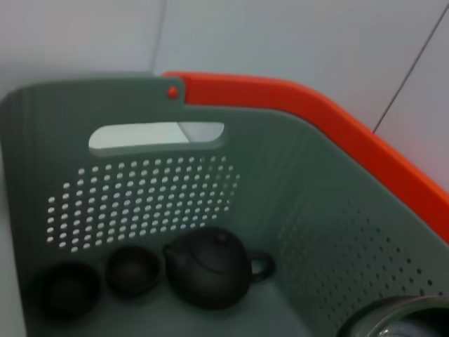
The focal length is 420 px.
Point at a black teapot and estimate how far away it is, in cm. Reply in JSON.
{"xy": [211, 274], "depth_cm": 36.2}
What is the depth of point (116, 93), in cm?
27.6
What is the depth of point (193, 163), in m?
0.351
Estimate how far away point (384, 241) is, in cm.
31.1
